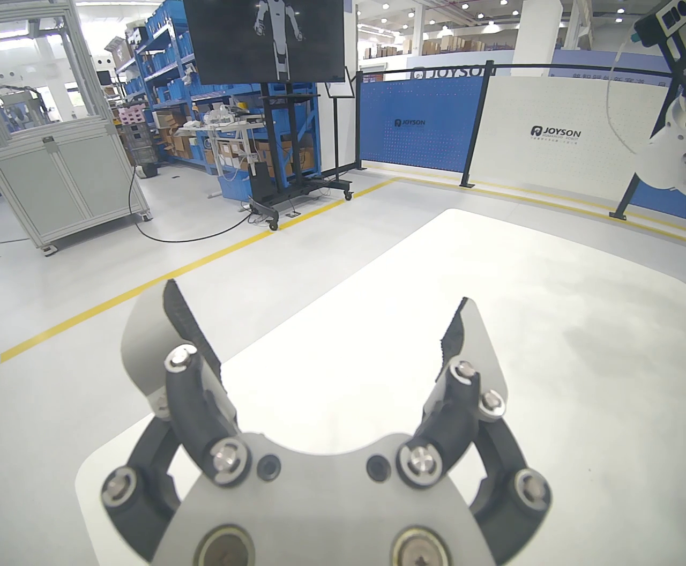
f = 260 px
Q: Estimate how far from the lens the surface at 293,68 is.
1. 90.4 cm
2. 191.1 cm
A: 2
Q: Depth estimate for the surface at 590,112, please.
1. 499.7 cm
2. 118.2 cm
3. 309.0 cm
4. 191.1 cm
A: 4
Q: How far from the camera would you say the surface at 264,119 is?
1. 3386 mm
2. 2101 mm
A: 2
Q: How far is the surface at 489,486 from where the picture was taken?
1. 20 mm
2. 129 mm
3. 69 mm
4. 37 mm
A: 3
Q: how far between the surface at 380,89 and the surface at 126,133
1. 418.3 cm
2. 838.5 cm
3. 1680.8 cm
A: 1
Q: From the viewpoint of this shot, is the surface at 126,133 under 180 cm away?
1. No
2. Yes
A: 1
